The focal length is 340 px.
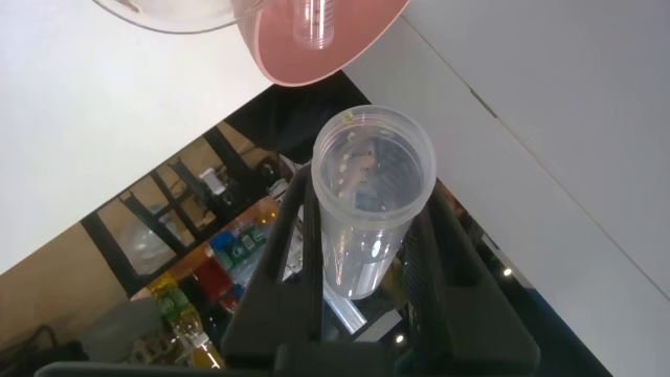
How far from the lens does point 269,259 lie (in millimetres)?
87

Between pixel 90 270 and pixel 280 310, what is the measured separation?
224.3cm

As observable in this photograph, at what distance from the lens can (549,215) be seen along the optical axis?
0.437 m

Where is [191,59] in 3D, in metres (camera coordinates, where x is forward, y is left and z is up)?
(0.265, 0.111, 0.104)

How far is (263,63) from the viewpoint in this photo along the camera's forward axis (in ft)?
0.680

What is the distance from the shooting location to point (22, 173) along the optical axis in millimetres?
247

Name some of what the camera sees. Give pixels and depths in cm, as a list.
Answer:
- pink bowl (313,58): 26.4 cm

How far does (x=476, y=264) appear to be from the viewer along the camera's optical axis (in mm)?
82

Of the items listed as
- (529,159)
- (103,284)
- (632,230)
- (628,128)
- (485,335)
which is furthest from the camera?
(103,284)

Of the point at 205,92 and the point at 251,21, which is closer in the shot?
the point at 251,21

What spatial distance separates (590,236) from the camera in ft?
1.292

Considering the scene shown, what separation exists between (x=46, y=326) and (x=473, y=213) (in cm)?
255.8

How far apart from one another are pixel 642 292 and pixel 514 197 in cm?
17.3

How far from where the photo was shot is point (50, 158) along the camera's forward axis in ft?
0.830

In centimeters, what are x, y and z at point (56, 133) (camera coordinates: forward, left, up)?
(23.7, 19.5, 4.1)

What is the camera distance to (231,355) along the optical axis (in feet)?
0.215

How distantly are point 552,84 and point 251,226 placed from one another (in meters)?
0.688

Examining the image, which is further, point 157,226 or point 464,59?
point 157,226
